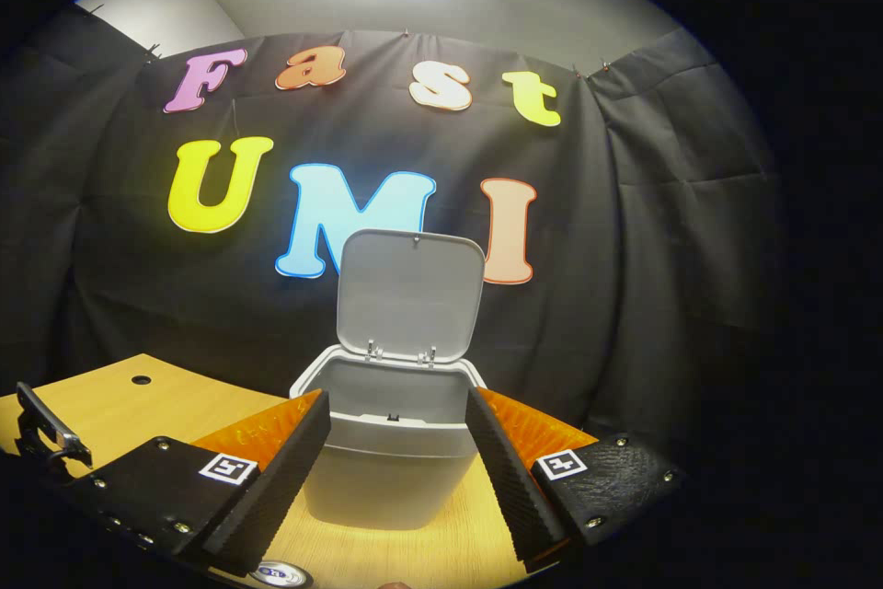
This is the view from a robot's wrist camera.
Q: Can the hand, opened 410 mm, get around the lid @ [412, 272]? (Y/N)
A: Y.
